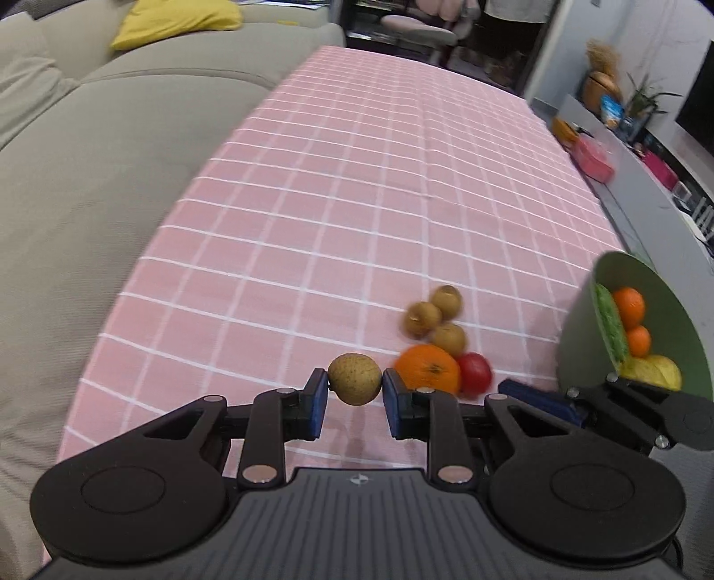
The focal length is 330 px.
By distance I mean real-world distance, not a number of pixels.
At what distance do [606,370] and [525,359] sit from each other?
87mm

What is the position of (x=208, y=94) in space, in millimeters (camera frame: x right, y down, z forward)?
(-261, -354, 457)

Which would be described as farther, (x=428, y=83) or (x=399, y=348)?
(x=428, y=83)

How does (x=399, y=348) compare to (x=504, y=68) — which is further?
(x=504, y=68)

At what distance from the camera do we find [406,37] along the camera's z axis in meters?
1.56

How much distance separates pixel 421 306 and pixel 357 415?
0.09 metres

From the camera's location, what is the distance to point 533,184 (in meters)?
0.43

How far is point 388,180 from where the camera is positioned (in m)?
0.35

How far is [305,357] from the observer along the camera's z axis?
218 mm

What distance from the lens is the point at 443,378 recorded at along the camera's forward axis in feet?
0.62

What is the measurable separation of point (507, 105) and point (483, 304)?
2.314ft

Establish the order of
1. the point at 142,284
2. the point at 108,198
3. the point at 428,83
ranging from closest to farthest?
1. the point at 142,284
2. the point at 108,198
3. the point at 428,83

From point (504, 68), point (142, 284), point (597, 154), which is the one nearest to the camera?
point (142, 284)

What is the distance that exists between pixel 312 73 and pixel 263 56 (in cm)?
18.8

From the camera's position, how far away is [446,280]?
28.1 centimetres

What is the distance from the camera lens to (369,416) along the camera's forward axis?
0.20m

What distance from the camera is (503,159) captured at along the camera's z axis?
17.99 inches

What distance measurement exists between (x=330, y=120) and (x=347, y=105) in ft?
0.25

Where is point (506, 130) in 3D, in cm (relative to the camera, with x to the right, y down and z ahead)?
(29.5, -33.4, 55.4)

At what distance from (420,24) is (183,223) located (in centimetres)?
210.3

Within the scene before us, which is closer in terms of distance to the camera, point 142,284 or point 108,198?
point 142,284

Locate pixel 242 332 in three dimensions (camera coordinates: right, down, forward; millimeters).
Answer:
(-81, 24, 219)

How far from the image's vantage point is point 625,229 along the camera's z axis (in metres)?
1.29
